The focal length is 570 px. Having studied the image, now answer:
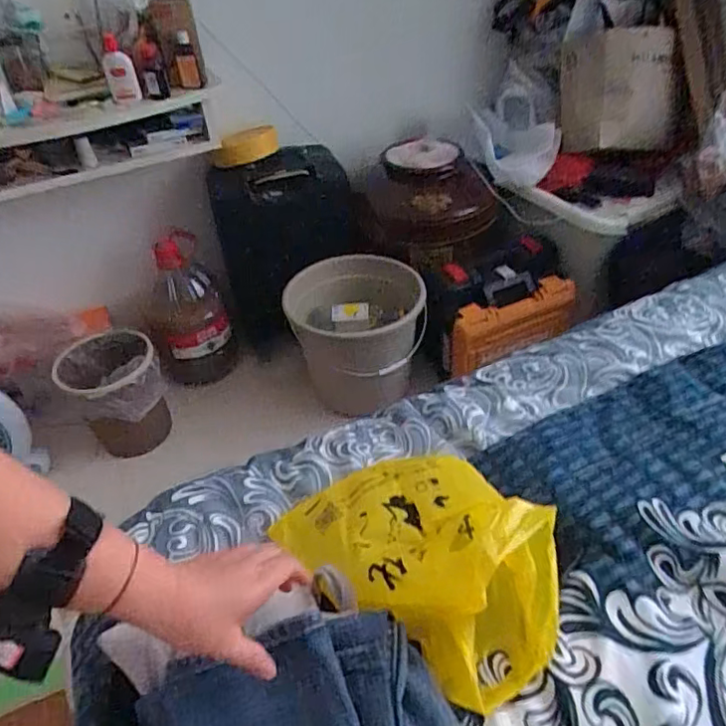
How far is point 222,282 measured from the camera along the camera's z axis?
5.573ft

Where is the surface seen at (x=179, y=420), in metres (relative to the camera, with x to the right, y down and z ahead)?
(-0.561, 0.175, 1.755)

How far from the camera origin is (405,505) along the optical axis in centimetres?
62.4

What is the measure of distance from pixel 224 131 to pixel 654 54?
112.0 centimetres

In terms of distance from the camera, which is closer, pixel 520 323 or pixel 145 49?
pixel 145 49

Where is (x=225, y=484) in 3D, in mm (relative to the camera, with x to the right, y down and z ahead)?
(-177, 156, 737)

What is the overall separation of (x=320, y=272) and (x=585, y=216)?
29.55 inches

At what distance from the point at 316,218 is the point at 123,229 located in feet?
1.773

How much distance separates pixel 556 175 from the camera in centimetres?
167.2

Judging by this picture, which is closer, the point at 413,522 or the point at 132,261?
the point at 413,522

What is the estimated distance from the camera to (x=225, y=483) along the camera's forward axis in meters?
0.739

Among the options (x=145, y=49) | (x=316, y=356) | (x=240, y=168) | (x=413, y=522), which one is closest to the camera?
(x=413, y=522)

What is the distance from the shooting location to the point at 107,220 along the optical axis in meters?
1.595

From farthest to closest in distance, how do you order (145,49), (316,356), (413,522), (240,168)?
(316,356) → (240,168) → (145,49) → (413,522)

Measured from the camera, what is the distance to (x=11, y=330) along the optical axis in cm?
168.0

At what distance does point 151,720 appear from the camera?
1.580ft

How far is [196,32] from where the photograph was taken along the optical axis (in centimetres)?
120.3

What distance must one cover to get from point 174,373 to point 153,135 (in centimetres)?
70.0

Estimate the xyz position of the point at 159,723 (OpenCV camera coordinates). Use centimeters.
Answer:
(-16.9, 30.0, 47.8)

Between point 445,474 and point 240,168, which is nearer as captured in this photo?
point 445,474

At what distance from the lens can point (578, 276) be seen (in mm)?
1591

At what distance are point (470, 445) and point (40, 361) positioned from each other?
4.720ft

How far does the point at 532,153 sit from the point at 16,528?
5.526 feet
